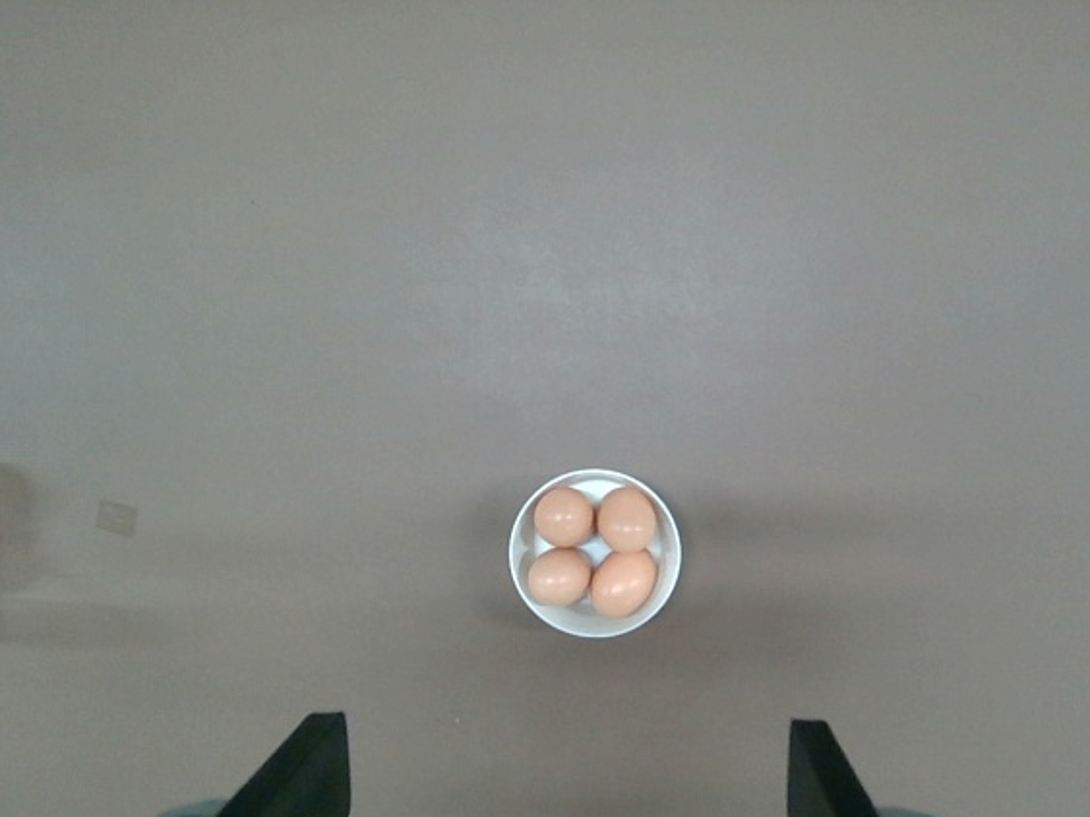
- From where this photo was taken, how far away is the topmost egg at pixel x=626, y=512?
- 514 mm
- What width must the gripper clear to close on the topmost egg at pixel x=626, y=512?
- 40 mm
- I'm curious how wide the bowl is.
- 120 mm
- Length of the straight line joining the topmost egg at pixel x=626, y=512 and the bowl at pixel x=595, y=483?
- 41 mm
